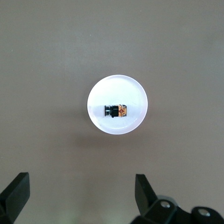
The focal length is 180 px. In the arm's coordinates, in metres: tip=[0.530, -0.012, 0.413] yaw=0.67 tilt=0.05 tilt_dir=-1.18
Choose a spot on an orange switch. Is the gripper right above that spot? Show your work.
Orange switch: pixel (115, 111)
Where the gripper would land: (93, 110)
Error right in the image ≈ 0.068 m
Error up in the image ≈ -0.001 m
Image right, in the arm's axes = (cos(yaw), sin(yaw)) = (cos(0.67), sin(0.67)) = (0.784, 0.621)
Image up, in the arm's axes = (-sin(yaw), cos(yaw)) = (-0.621, 0.784)
Move = error right · image right + error up · image up = 0.068 · (0.784, 0.621) + (-0.001) · (-0.621, 0.784) = (0.054, 0.041) m
New position = tip + move = (0.530, -0.012) + (0.054, 0.041) = (0.584, 0.029) m
Distance to move = √(0.054² + 0.041²) = 0.068 m
Lined up (within 0.02 m)? 0.068 ≥ 0.02, so no
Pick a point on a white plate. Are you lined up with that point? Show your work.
White plate: pixel (132, 95)
Where the gripper would land: (93, 110)
Error right in the image ≈ 0.125 m
Error up in the image ≈ 0.045 m
Image right, in the arm's axes = (cos(yaw), sin(yaw)) = (cos(0.67), sin(0.67)) = (0.784, 0.621)
Image up, in the arm's axes = (-sin(yaw), cos(yaw)) = (-0.621, 0.784)
Move = error right · image right + error up · image up = 0.125 · (0.784, 0.621) + 0.045 · (-0.621, 0.784) = (0.070, 0.113) m
New position = tip + move = (0.530, -0.012) + (0.070, 0.113) = (0.600, 0.101) m
Distance to move = √(0.070² + 0.113²) = 0.133 m
Lined up (within 0.02 m)? 0.133 ≥ 0.02, so no
